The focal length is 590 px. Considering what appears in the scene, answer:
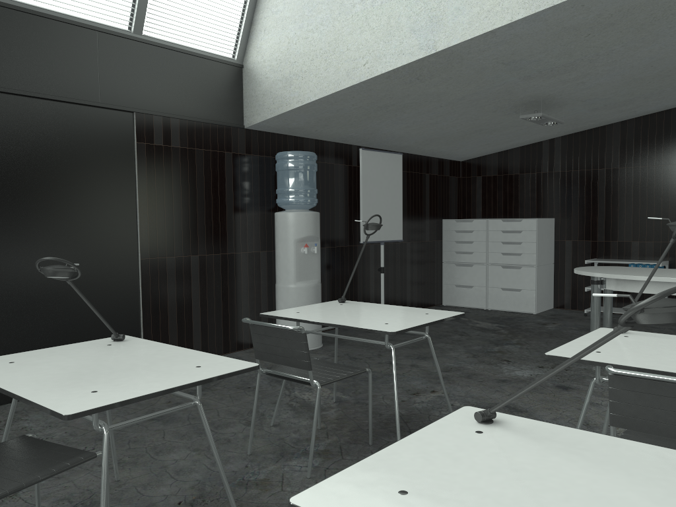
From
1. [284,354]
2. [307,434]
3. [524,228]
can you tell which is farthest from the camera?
[524,228]

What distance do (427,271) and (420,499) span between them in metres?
6.67

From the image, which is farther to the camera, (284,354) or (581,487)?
(284,354)

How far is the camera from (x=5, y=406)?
3.72 meters

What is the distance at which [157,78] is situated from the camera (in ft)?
14.9

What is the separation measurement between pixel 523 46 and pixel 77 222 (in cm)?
334

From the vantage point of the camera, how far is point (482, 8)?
3.76m

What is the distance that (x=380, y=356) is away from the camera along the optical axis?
16.4ft

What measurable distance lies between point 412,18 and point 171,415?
3.08 m

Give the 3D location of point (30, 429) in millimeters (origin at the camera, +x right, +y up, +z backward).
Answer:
(-1740, -996, -3314)

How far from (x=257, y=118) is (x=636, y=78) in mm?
3394

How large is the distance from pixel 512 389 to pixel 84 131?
3.46m

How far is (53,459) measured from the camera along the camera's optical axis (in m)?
1.88

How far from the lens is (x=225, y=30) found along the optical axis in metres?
5.00

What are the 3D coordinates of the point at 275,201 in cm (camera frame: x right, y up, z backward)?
(-59, 49, -551)

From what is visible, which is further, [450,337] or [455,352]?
[450,337]

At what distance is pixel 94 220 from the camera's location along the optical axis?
4.16 meters

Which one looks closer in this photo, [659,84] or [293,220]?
[293,220]

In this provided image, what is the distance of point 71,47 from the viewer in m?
4.02

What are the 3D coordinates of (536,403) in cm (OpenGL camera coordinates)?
(125, -95, -369)

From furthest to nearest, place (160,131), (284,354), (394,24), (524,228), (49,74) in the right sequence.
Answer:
1. (524,228)
2. (160,131)
3. (394,24)
4. (49,74)
5. (284,354)

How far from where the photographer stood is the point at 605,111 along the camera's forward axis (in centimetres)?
634

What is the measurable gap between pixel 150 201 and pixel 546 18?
3.05 meters
